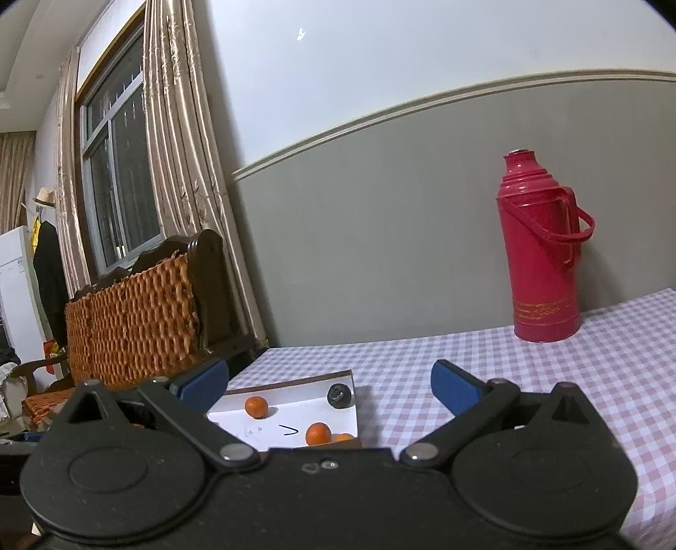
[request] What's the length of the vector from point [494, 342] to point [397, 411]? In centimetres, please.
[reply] 27.7 cm
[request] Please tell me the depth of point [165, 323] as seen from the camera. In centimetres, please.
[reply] 84.6 cm
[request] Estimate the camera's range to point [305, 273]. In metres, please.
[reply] 0.853 m
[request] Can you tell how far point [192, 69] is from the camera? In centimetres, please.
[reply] 83.1 cm
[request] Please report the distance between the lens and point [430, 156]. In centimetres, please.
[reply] 65.4 cm
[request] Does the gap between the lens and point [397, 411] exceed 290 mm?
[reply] yep
